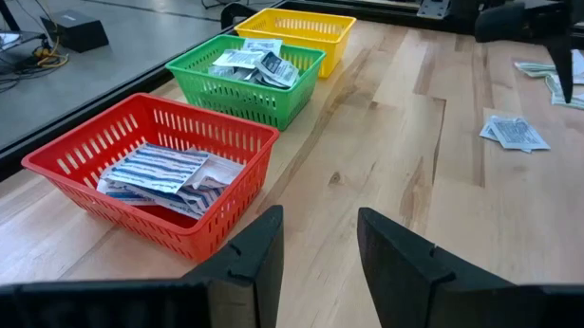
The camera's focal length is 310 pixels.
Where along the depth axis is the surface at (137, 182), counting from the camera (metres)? 0.226 meters.
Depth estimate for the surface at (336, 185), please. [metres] 0.280 meters.
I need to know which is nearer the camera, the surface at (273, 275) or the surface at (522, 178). The surface at (273, 275).
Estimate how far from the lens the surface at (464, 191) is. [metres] 0.273 meters.
